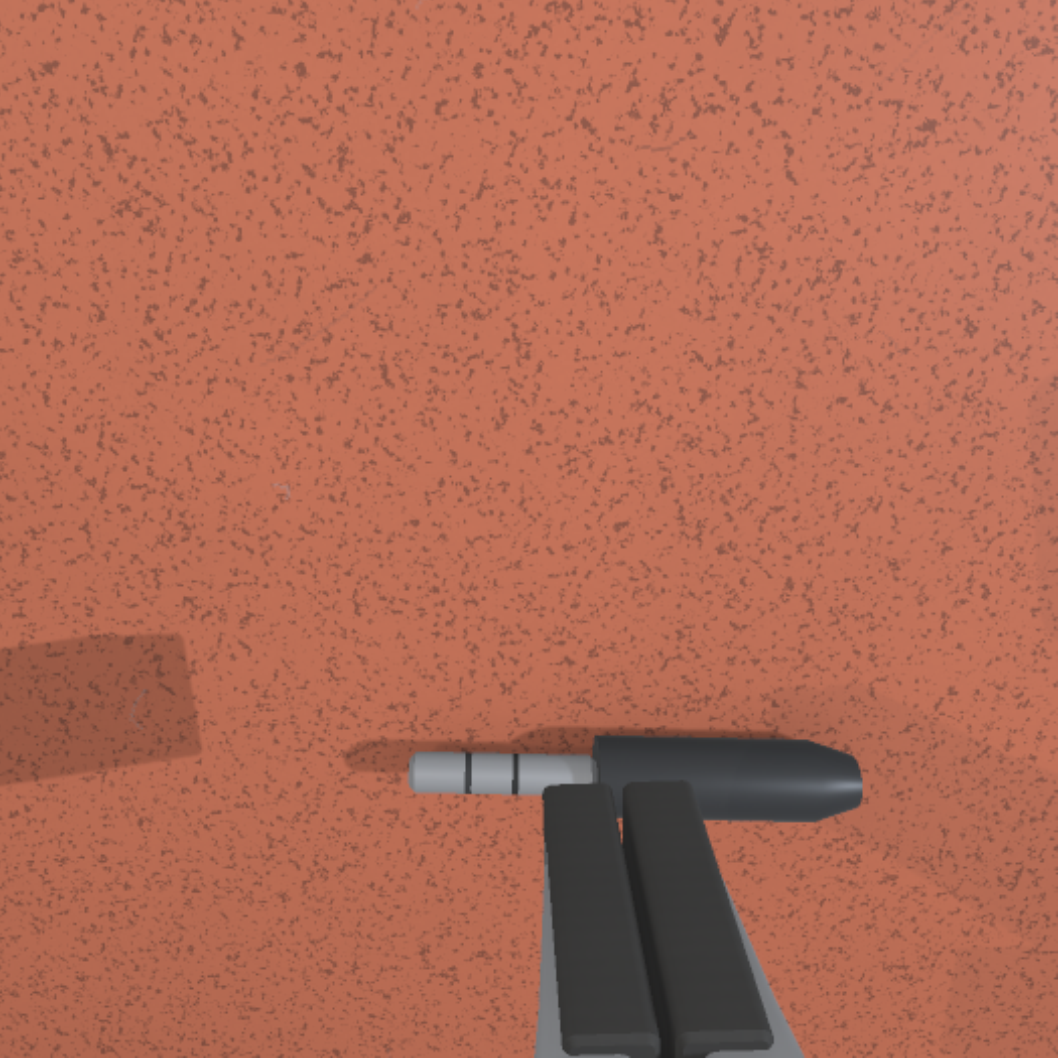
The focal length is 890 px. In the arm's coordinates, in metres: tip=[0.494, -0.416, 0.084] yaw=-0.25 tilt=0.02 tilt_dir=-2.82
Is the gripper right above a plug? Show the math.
Plug: pixel (708, 762)
Going straight down, the gripper lands at: (579, 629)
Error right in the image ≈ 0.019 m
Error up in the image ≈ -0.019 m
Image right, in the arm's axes = (cos(yaw), sin(yaw)) = (cos(-0.25), sin(-0.25)) = (0.969, -0.247)
Image up, in the arm's axes = (-sin(yaw), cos(yaw)) = (0.247, 0.969)
Move = error right × image right + error up × image up = 0.019 × (0.969, -0.247) + (-0.019) × (0.247, 0.969) = (0.014, -0.023) m
Target = tip + move = (0.494, -0.416) + (0.014, -0.023) = (0.508, -0.439) m
Length of the move = √(0.014² + (-0.023)²) = 0.027 m
Lined up (within 0.02 m)? 0.027 ≥ 0.02, so no
